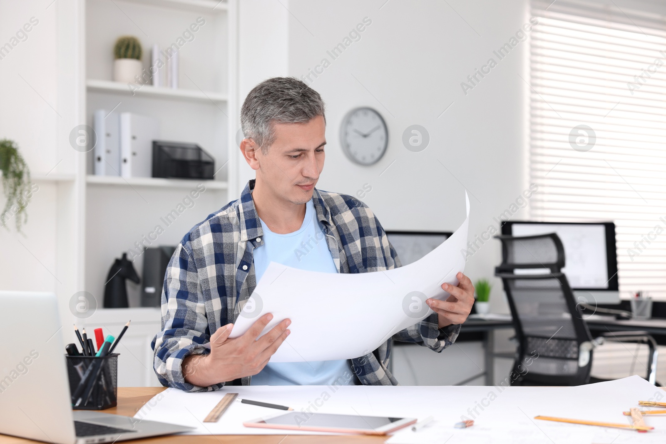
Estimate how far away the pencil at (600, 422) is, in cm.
89.4
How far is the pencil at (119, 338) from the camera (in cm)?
110.3
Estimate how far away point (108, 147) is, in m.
3.049
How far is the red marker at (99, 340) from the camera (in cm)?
115.0
